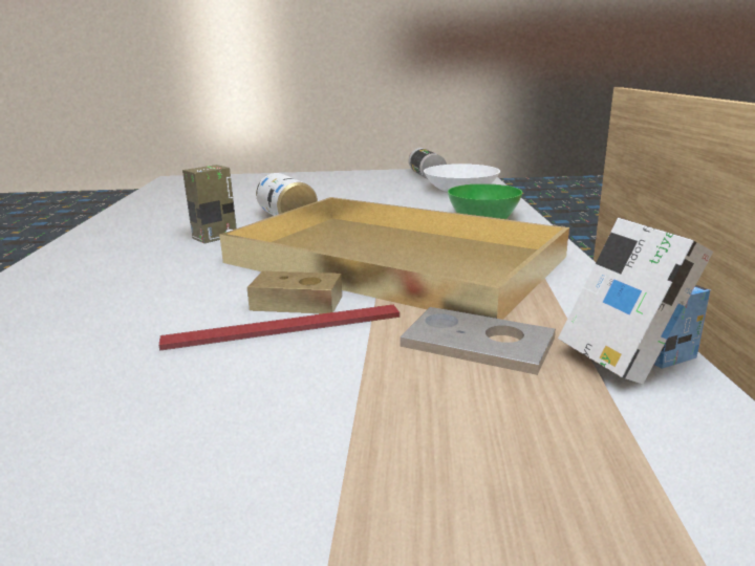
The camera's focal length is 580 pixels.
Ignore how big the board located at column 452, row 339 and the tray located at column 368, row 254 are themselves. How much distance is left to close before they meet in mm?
about 5 mm

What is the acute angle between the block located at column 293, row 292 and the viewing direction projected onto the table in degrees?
about 81°

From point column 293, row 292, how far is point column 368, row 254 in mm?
about 196 mm

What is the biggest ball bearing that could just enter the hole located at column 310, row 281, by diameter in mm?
about 26 mm

